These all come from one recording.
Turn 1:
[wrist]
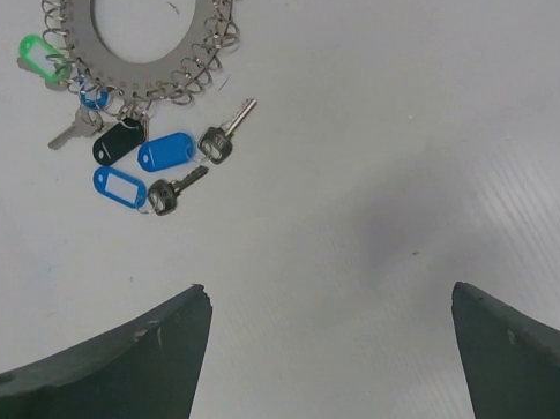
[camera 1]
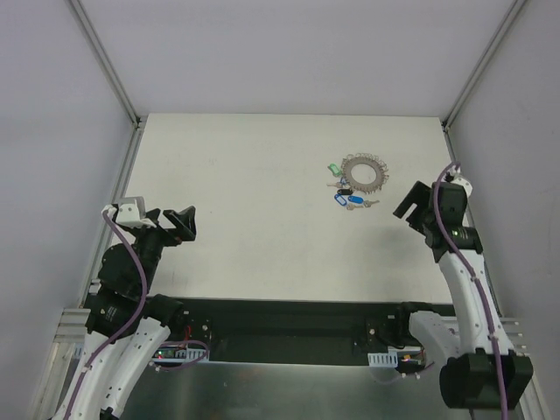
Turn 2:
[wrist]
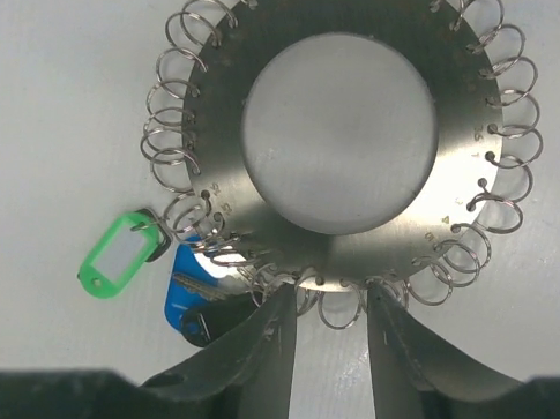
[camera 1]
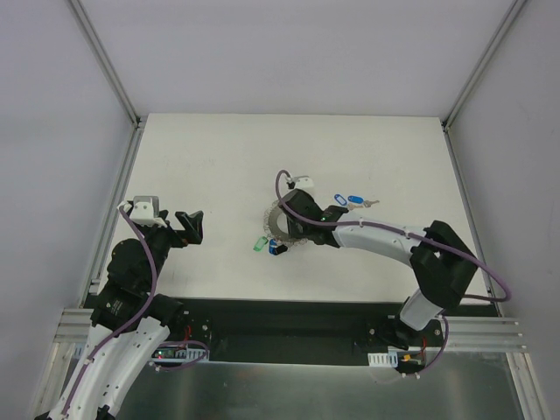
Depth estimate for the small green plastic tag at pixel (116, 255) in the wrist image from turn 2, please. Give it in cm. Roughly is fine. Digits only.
22
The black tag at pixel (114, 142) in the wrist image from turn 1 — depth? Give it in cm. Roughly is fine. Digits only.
33
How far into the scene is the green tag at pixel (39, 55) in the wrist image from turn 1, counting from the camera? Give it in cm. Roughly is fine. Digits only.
35
